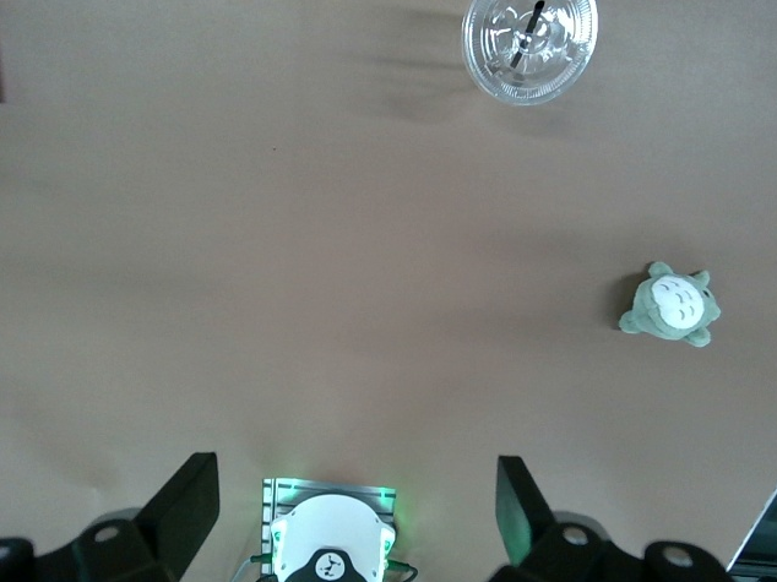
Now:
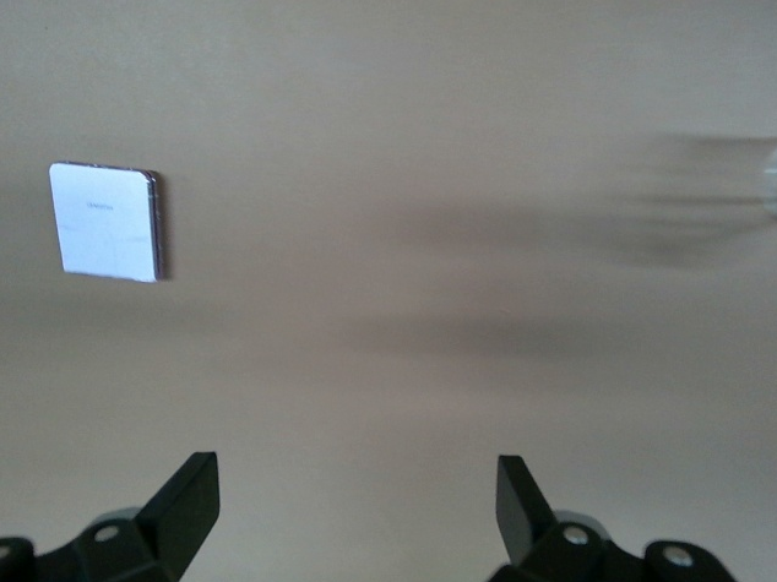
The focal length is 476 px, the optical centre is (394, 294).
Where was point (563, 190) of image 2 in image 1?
[309, 48]
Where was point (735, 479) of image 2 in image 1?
[472, 306]
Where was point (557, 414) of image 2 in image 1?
[324, 240]
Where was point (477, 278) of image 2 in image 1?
[249, 119]
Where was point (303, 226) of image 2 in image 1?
[109, 65]
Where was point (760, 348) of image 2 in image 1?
[478, 193]
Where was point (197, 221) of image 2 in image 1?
[22, 54]
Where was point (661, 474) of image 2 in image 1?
[412, 299]
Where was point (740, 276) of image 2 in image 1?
[455, 129]
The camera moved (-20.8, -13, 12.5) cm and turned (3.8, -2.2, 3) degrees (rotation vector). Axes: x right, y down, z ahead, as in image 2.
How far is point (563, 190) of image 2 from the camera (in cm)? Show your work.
Same point in image 1: (309, 48)
Lens distortion: small
With the camera's turn undone = (309, 48) rotated by (-3.8, 2.2, -3) degrees = (319, 92)
Disparity in x = 319 - 563 = -244 px
Pixels from centre = 319 - 394 = -75 px
Depth = (focal length × move right - pixels from centre × move ahead) / disparity = (476 × (-20.8) - (-75) × 12.5) / (-244) = (-9900.8 - (-937.5)) / (-244) = -8963.3 / (-244) = 36.7 cm
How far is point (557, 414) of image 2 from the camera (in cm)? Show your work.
Same point in image 1: (324, 240)
Lens distortion: small
With the camera's turn undone = (324, 240) rotated by (-3.8, 2.2, -3) degrees = (341, 275)
Disparity in x = 341 - 557 = -216 px
Pixels from centre = 341 - 394 = -53 px
Depth = (focal length × move right - pixels from centre × move ahead) / disparity = (476 × (-20.8) - (-53) × 12.5) / (-216) = (-9900.8 - (-662.5)) / (-216) = -9238.3 / (-216) = 42.8 cm
